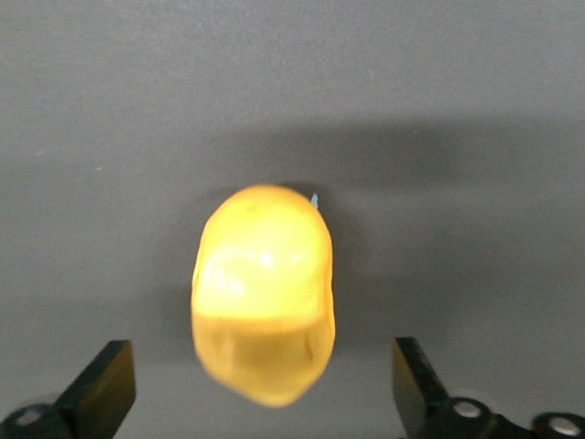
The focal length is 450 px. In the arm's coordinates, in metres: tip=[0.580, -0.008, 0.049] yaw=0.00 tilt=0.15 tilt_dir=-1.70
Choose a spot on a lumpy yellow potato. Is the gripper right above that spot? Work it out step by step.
Lumpy yellow potato: pixel (262, 298)
Going straight down, the gripper lands at: (264, 368)
Offset right in the image ≈ 0.001 m
Offset up in the image ≈ 0.029 m
Image right, in the arm's axes = (cos(yaw), sin(yaw)) = (cos(0.00), sin(0.00)) = (1.000, 0.000)
Image up, in the arm's axes = (-sin(yaw), cos(yaw)) = (0.000, 1.000)
Move = offset right · image right + offset up · image up = 0.001 · (1.000, 0.000) + 0.029 · (0.000, 1.000) = (0.001, 0.029) m
New position = tip + move = (0.580, -0.008) + (0.001, 0.029) = (0.581, 0.021) m
Distance to move = √(0.001² + 0.029²) = 0.029 m
Lined up (within 0.02 m)? 0.029 ≥ 0.02, so no
